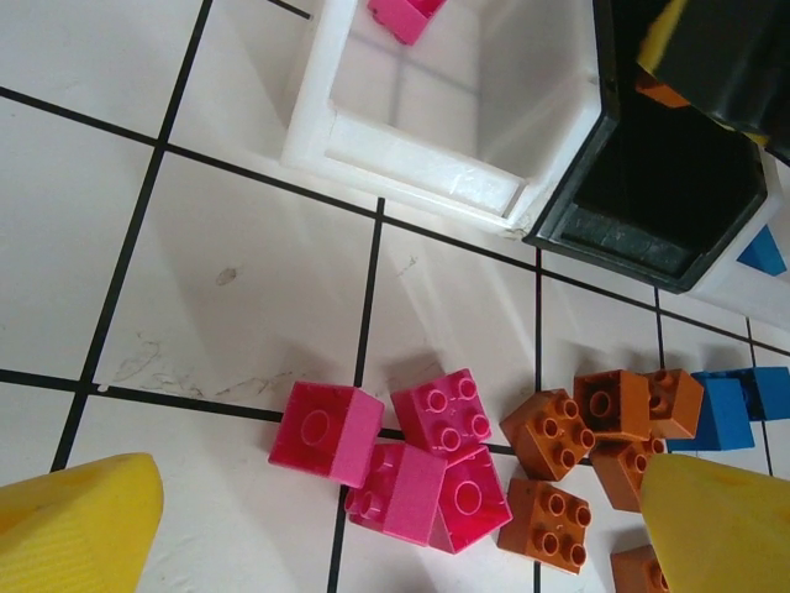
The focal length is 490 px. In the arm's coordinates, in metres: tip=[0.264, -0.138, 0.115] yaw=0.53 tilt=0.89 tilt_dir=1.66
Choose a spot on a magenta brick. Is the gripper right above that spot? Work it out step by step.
Magenta brick: pixel (330, 426)
Where the gripper would land: (271, 468)
Error right in the picture ≈ 0.015 m
Error up in the picture ≈ 0.014 m
Picture right, in the arm's axes = (cos(yaw), sin(yaw)) = (cos(0.53), sin(0.53)) = (0.863, 0.506)
Picture up, in the arm's axes = (-sin(yaw), cos(yaw)) = (-0.506, 0.863)
Move = error right · picture right + error up · picture up = 0.015 · (0.863, 0.506) + 0.014 · (-0.506, 0.863) = (0.006, 0.020) m
New position = tip + move = (0.264, -0.138) + (0.006, 0.020) = (0.270, -0.118) m
Length of the move = √(0.006² + 0.020²) = 0.021 m
Lined up (within 0.02 m)? 0.021 ≥ 0.02, so no
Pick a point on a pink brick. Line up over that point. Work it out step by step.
Pink brick: pixel (442, 419)
Where the gripper would land: (271, 468)
Error right in the picture ≈ 0.067 m
Error up in the picture ≈ 0.019 m
Picture right, in the arm's axes = (cos(yaw), sin(yaw)) = (cos(0.53), sin(0.53)) = (0.863, 0.506)
Picture up, in the arm's axes = (-sin(yaw), cos(yaw)) = (-0.506, 0.863)
Move = error right · picture right + error up · picture up = 0.067 · (0.863, 0.506) + 0.019 · (-0.506, 0.863) = (0.048, 0.050) m
New position = tip + move = (0.264, -0.138) + (0.048, 0.050) = (0.312, -0.088) m
Length of the move = √(0.048² + 0.050²) = 0.069 m
Lined up to begin with (within 0.02 m)? 0.069 ≥ 0.02, so no
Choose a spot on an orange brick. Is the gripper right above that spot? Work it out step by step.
Orange brick: pixel (547, 528)
Where the gripper would land: (271, 468)
Error right in the picture ≈ 0.119 m
Error up in the picture ≈ -0.026 m
Picture right, in the arm's axes = (cos(yaw), sin(yaw)) = (cos(0.53), sin(0.53)) = (0.863, 0.506)
Picture up, in the arm's axes = (-sin(yaw), cos(yaw)) = (-0.506, 0.863)
Move = error right · picture right + error up · picture up = 0.119 · (0.863, 0.506) + (-0.026) · (-0.506, 0.863) = (0.116, 0.038) m
New position = tip + move = (0.264, -0.138) + (0.116, 0.038) = (0.380, -0.100) m
Length of the move = √(0.116² + 0.038²) = 0.122 m
Lined up (within 0.02 m)? 0.122 ≥ 0.02, so no
